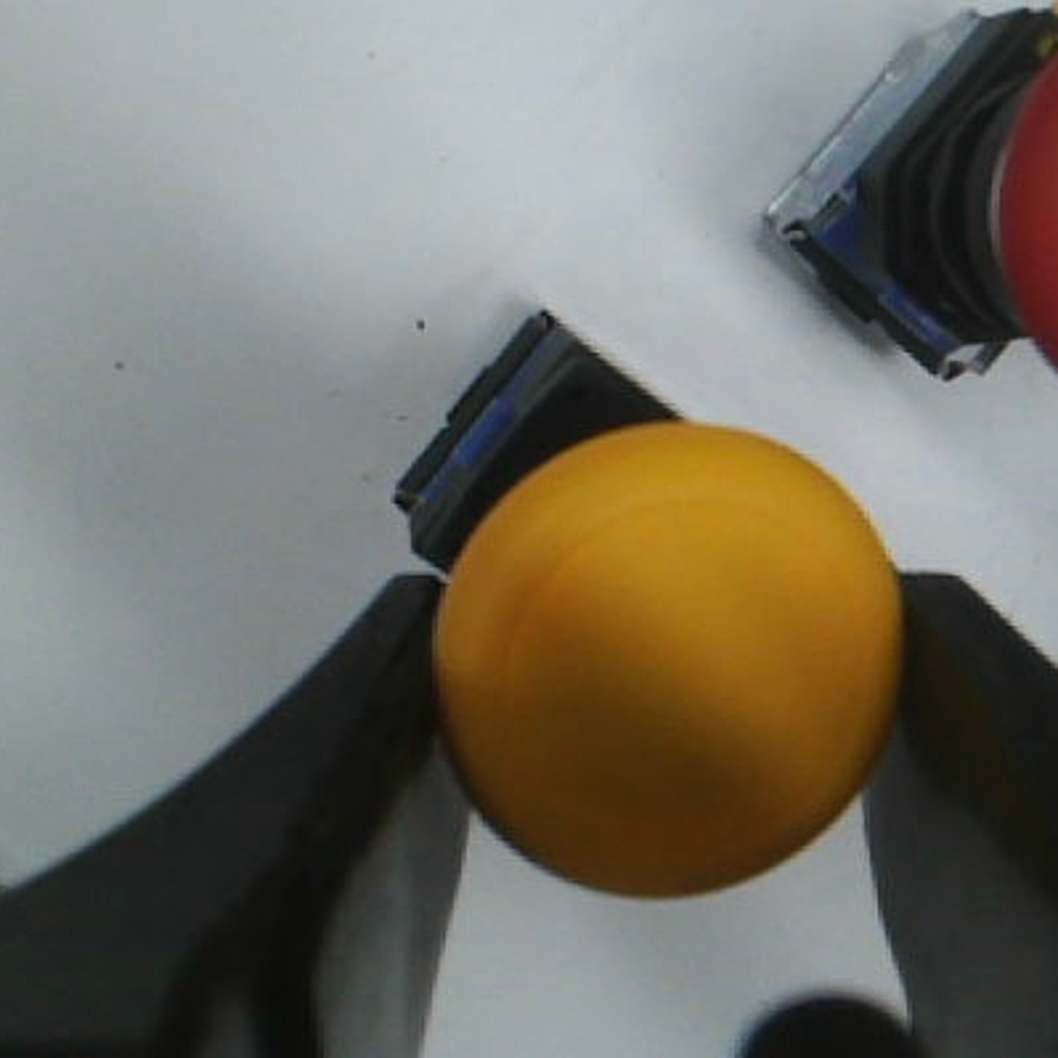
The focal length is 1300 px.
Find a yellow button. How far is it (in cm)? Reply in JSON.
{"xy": [666, 645], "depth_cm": 10.4}
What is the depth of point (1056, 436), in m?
0.19
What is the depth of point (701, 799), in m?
0.10
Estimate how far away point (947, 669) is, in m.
0.10
